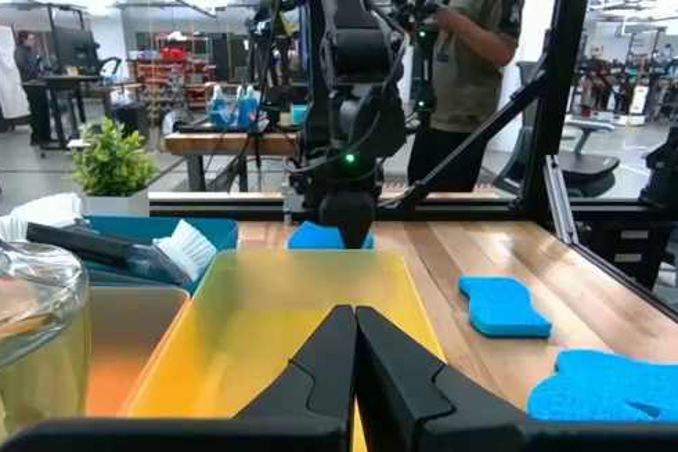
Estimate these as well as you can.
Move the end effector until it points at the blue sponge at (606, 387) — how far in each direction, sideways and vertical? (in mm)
Right 218 mm / down 166 mm
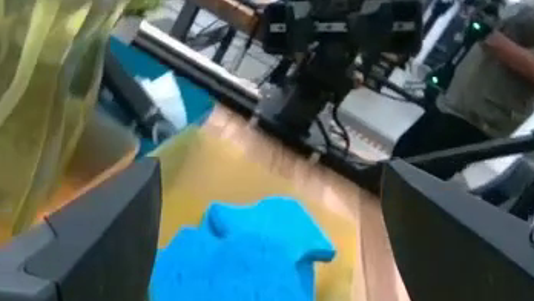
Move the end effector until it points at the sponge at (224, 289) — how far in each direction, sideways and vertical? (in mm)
Left 19 mm / down 180 mm
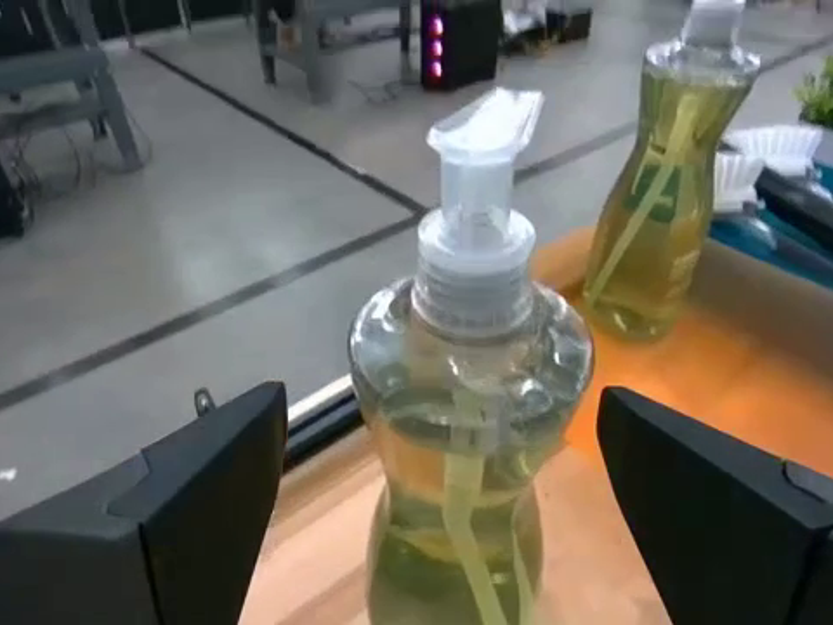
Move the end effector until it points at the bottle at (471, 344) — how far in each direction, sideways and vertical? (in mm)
Right 5 mm / up 7 mm
